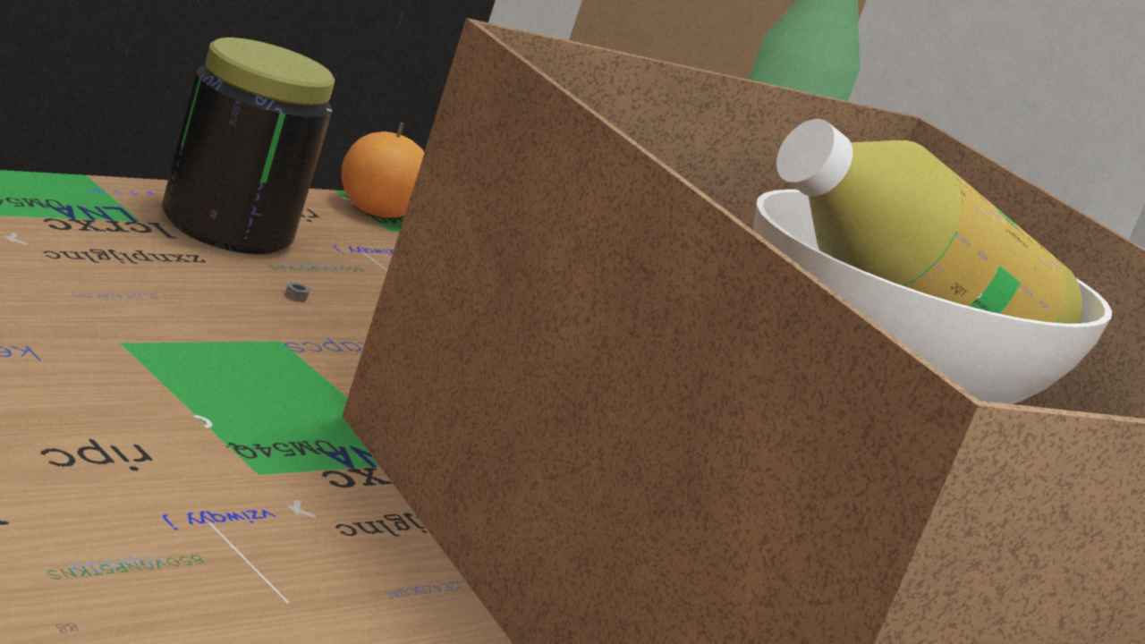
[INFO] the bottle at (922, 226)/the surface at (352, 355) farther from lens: The surface at (352, 355).
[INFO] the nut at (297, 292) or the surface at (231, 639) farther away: The nut at (297, 292).
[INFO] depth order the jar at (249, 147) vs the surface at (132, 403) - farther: The jar at (249, 147).
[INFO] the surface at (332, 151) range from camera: 167.6cm.
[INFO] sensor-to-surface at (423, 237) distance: 92.0cm.
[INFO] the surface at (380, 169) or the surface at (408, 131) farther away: The surface at (408, 131).
